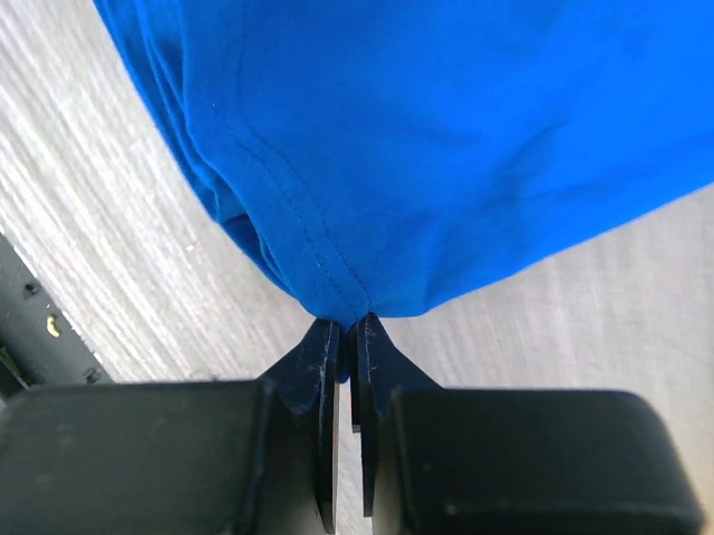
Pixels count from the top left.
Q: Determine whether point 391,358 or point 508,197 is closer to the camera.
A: Point 391,358.
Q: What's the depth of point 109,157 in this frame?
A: It's roughly 15.6 centimeters from the lens.
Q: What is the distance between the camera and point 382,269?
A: About 14.6 centimeters from the camera.
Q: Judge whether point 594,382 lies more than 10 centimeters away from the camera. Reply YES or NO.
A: YES
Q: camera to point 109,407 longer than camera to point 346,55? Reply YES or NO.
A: NO
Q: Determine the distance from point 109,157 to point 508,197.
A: Around 14.6 centimeters, point to point.
